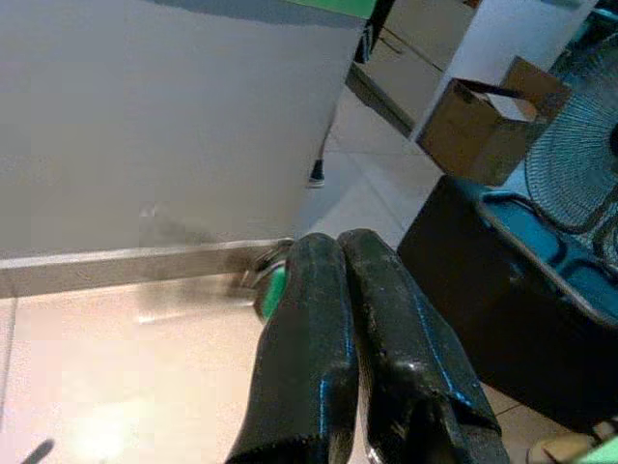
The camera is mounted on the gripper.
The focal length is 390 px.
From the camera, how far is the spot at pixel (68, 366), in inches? 28.8
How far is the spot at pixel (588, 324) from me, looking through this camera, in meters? 0.754
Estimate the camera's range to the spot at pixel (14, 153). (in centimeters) 61.6
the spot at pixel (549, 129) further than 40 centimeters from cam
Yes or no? Yes
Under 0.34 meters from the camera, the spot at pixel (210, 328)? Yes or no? No
